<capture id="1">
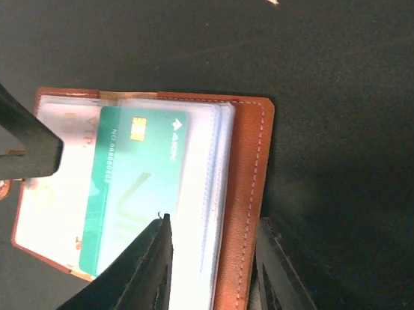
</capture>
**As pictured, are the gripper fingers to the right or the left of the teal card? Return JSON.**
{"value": "right"}

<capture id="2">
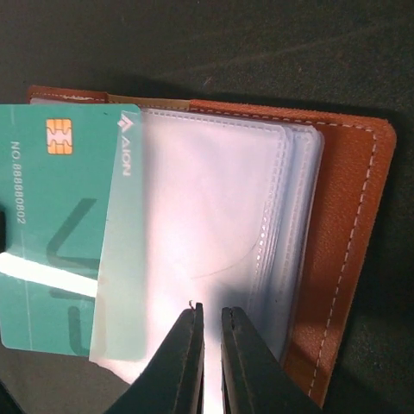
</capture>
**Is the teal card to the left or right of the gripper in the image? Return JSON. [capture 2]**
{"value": "left"}

